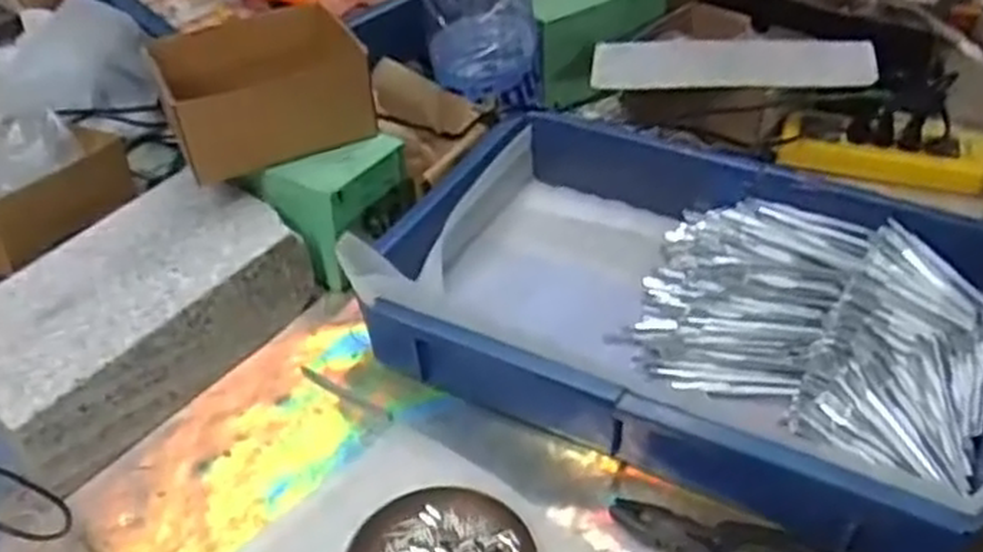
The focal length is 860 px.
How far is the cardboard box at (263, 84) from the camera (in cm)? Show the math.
Opposite edges: (168, 115), (368, 57)
Real span ~ 16.2 cm
Span in pixels = sqrt((368 - 168)**2 + (115 - 57)**2) = 208 px
Distance = focal length * real span / span in pixels = 860 * 16.2 / 208 = 67.0 cm
